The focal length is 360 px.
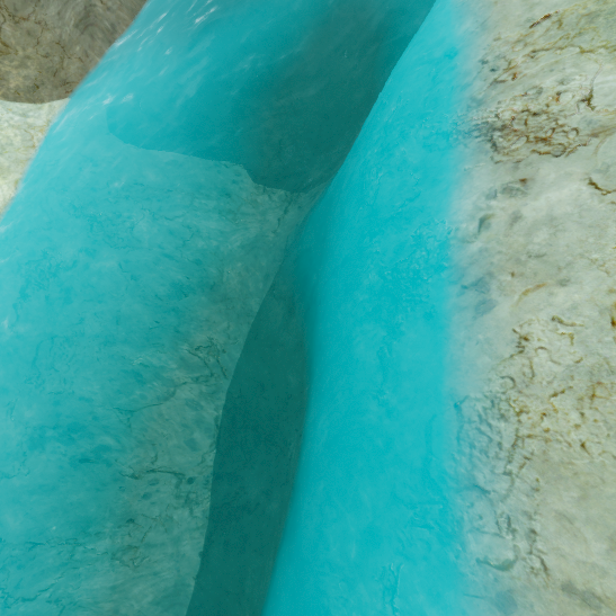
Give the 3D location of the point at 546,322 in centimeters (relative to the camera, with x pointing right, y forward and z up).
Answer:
(249, 387, -16)

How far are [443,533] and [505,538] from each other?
0.63m

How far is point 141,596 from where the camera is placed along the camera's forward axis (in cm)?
966

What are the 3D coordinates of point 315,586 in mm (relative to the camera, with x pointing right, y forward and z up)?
(105, 4919, -3894)

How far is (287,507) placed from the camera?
850cm

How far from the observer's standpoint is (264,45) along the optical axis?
1473 cm

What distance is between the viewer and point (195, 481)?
36.9 feet

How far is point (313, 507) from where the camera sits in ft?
18.7

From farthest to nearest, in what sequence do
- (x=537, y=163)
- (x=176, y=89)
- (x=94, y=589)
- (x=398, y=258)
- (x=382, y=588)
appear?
(x=176, y=89) > (x=94, y=589) > (x=398, y=258) > (x=537, y=163) > (x=382, y=588)

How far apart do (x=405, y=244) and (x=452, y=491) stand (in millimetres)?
3371

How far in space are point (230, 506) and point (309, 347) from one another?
583 cm

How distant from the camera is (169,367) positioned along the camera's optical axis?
11335mm

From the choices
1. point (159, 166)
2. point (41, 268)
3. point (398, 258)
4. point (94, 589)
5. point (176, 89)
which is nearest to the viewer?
point (398, 258)

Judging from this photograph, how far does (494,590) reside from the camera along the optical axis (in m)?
3.37

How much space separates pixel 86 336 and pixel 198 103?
9.55 meters

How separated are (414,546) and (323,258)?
20.6ft

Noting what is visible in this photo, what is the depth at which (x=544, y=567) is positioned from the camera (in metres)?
3.19

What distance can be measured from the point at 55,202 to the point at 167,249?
3672mm

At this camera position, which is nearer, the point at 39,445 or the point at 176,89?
the point at 39,445

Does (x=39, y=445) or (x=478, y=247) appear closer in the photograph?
(x=478, y=247)

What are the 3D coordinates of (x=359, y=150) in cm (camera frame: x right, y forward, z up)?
(112, 810, 345)

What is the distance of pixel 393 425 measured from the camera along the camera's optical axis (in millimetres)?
4734
